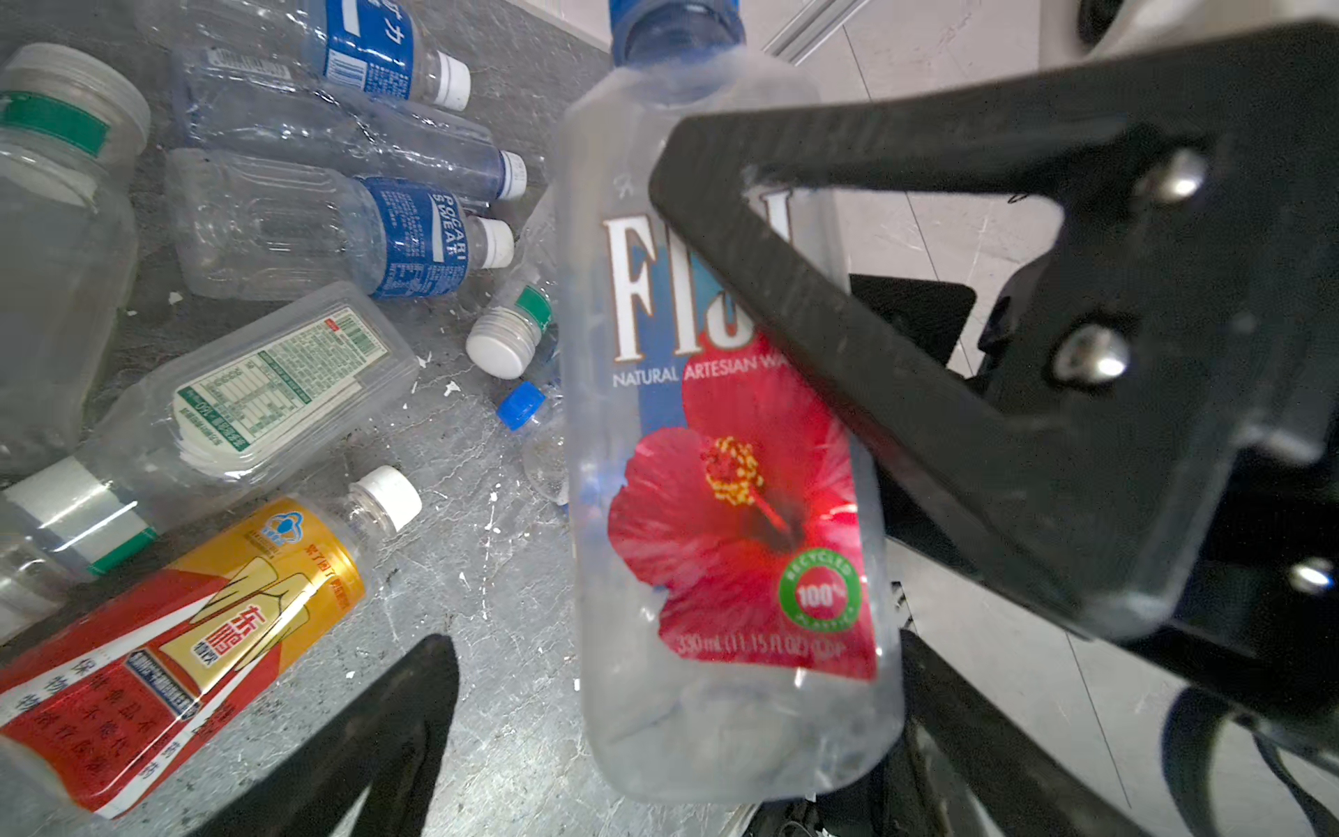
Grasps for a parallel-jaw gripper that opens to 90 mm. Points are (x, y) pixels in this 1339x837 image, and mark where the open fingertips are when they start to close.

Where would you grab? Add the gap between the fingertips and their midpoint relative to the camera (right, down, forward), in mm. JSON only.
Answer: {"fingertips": [[455, 410], [552, 414]], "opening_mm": 70, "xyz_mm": [-112, 10, 323]}

